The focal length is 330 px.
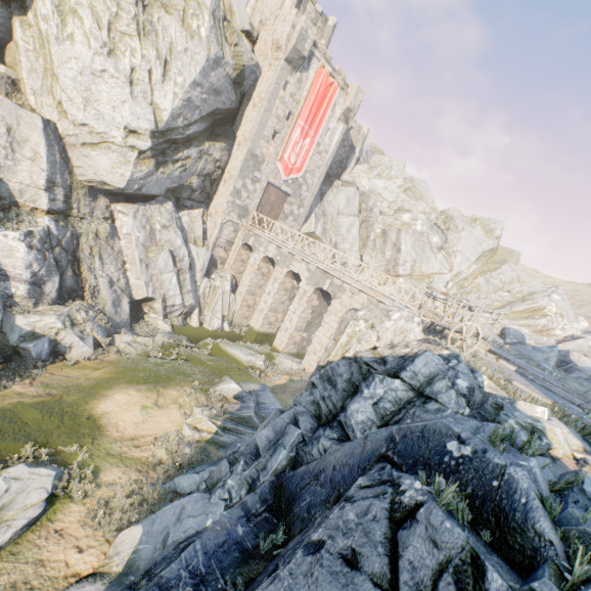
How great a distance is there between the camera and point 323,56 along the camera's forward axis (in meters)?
26.3

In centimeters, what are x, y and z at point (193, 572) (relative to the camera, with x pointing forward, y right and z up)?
(419, -136, -369)

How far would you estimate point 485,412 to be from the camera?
6378mm

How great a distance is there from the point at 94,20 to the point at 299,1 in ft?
60.3

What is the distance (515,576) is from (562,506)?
110 cm

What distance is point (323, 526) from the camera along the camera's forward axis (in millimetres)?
3303

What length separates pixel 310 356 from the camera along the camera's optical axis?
2195 centimetres

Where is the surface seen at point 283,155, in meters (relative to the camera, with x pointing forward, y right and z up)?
(27.69, -1.02, 11.60)

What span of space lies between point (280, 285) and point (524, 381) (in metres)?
16.2

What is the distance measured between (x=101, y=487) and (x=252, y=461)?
5.04m

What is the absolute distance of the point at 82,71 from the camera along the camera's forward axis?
1771 cm

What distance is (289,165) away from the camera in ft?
93.2

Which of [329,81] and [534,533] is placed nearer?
[534,533]

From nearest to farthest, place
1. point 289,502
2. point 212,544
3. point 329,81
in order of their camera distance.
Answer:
point 212,544 → point 289,502 → point 329,81

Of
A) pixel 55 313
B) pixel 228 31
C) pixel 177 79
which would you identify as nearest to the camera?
pixel 55 313

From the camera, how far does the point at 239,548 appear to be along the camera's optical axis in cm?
480

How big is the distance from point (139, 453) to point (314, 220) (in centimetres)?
2761

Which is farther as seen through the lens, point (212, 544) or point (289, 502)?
point (289, 502)

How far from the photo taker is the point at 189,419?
1285 centimetres

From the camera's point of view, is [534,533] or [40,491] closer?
[534,533]

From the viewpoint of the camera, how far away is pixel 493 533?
10.2 feet

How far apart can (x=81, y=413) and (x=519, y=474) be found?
44.6ft

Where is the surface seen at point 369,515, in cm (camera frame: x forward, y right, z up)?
(319, 73, -219)
